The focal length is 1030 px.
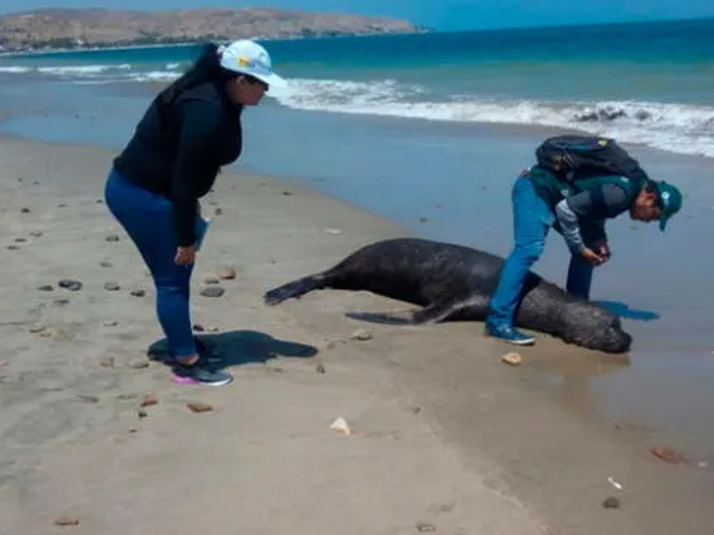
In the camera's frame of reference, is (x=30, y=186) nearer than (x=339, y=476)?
No

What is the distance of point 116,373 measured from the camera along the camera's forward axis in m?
5.31

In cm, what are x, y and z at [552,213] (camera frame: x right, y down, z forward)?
(122, -34, 638)

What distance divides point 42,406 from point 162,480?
1.06 m

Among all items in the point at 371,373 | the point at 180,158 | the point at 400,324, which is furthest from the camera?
the point at 400,324

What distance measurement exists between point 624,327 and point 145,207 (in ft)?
10.0

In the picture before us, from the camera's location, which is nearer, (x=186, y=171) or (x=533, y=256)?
(x=186, y=171)

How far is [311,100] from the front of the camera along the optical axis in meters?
27.7

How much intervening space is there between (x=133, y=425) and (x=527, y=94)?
2203cm

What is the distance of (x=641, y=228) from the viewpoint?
8928mm

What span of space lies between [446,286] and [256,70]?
9.53ft

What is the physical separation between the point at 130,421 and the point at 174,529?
1096 mm

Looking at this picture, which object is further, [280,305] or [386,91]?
[386,91]

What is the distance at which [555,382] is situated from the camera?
550 cm

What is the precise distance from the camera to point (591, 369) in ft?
18.7

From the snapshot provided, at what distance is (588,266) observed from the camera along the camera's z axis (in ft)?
21.8

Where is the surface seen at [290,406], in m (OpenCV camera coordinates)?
(-0.31, 0.66, 4.88)

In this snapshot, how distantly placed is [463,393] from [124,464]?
182 cm

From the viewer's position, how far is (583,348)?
20.0 ft

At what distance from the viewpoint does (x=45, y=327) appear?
605 cm

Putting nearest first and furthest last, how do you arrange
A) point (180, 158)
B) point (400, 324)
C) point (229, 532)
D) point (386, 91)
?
point (229, 532)
point (180, 158)
point (400, 324)
point (386, 91)

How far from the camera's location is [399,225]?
9.42 meters

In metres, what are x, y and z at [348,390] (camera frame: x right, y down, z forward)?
(-0.04, 0.62, 5.17)
